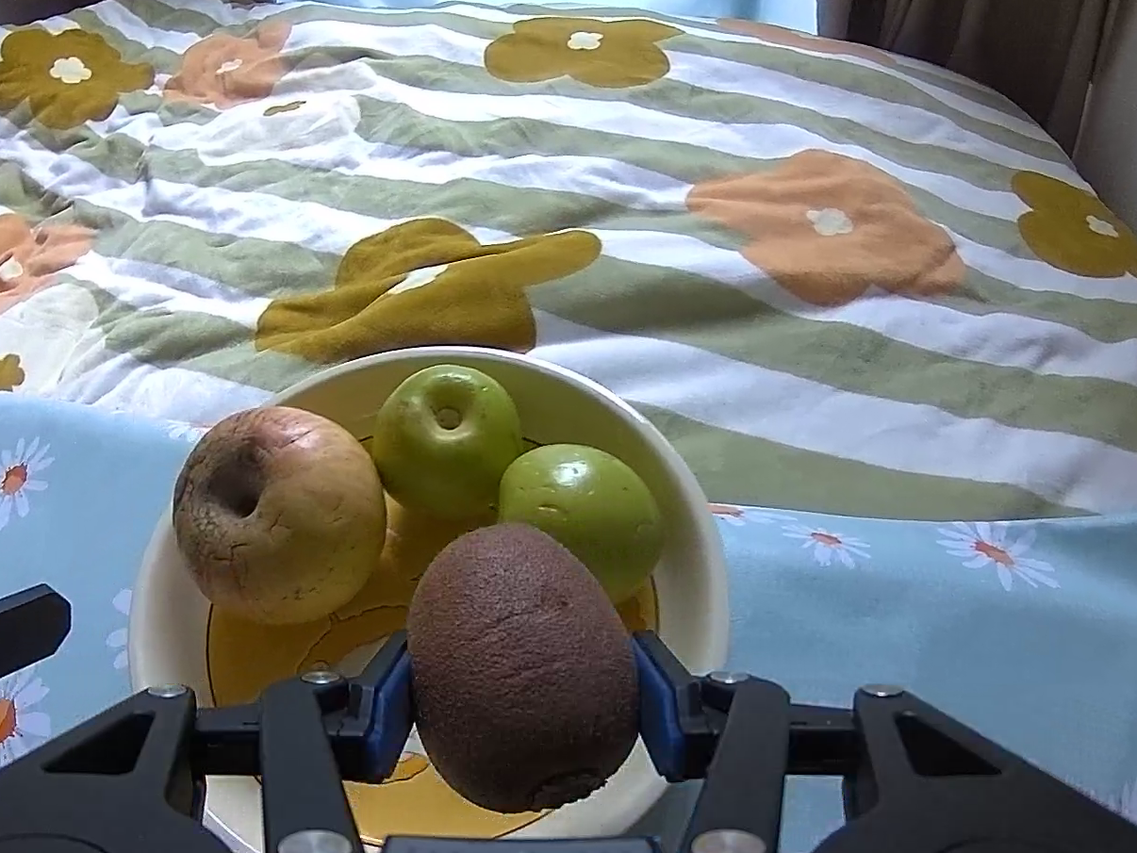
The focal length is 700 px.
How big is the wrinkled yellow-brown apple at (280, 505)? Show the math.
Actual size ≈ 6.8 cm
Edges: (280, 406), (280, 625)
Size in the image = 625 - 406 = 219 px
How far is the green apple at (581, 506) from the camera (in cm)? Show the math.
Actual size ≈ 5.4 cm
Edges: (516, 460), (657, 560)
Size in the image = sqrt((657 - 516)^2 + (560 - 460)^2) = 173 px
Depth = focal length * actual size / size in the image = 700 * 5.4 / 173 = 21.8 cm
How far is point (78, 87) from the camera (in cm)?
84.8
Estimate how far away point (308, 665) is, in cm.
23.2
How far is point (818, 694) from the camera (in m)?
0.218
